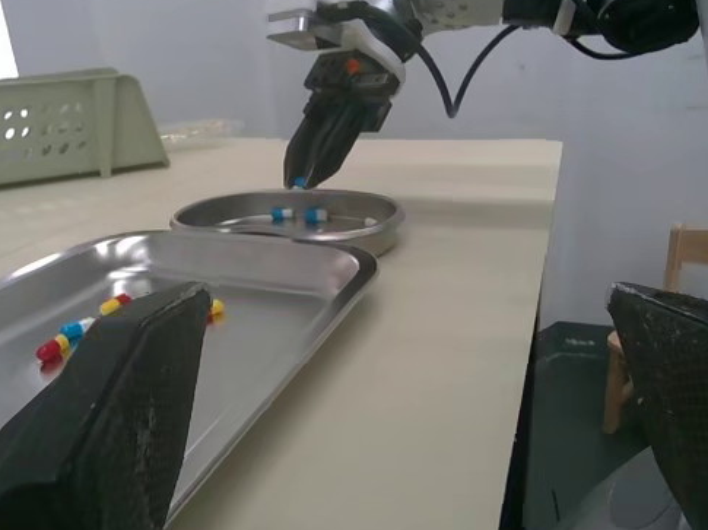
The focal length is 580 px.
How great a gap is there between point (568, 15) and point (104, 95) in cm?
49.7

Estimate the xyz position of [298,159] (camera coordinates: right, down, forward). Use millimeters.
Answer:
(-42, -79, 430)

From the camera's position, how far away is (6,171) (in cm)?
64.8

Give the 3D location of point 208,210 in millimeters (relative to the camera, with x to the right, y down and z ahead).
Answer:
(-117, -43, 462)

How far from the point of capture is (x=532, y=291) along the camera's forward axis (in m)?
0.325

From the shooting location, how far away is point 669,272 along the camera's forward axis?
1173 millimetres

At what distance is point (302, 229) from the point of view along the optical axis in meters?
0.461

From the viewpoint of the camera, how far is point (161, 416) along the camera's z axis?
7.8 cm

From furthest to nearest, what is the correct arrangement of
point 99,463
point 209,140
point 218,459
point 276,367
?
1. point 209,140
2. point 276,367
3. point 218,459
4. point 99,463

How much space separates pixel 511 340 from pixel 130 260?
9.76 inches

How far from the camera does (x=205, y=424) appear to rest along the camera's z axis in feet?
0.734

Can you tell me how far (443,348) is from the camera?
0.889 feet

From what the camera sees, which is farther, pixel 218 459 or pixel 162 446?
pixel 218 459

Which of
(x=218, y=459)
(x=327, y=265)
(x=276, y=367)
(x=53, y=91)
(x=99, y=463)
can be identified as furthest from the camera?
(x=53, y=91)

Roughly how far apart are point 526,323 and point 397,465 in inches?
4.74

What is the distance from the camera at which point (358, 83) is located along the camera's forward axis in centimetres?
40.8

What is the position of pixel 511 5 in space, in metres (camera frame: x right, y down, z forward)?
(0.115, -0.190, 0.414)

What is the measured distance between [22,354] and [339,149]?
0.243 m

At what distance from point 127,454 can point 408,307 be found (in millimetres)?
249

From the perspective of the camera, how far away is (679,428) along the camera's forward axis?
0.081 metres

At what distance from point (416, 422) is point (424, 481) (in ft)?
0.099

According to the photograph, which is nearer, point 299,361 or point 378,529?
point 378,529
